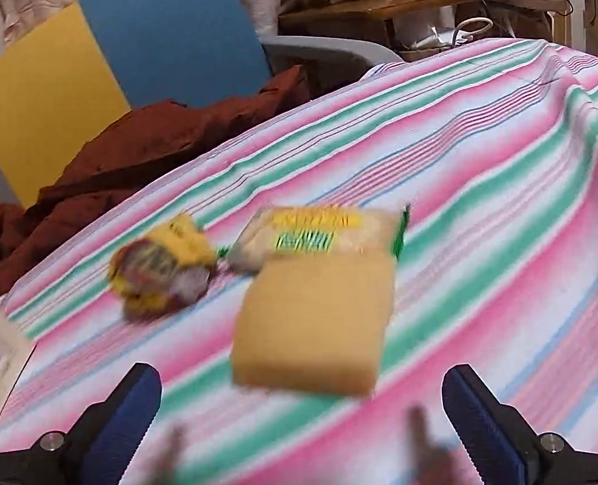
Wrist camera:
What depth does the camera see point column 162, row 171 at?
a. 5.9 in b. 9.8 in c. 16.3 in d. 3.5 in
c

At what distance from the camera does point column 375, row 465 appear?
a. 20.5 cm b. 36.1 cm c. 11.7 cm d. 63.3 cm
c

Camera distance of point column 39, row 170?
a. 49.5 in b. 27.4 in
b

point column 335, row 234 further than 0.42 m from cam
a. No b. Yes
a

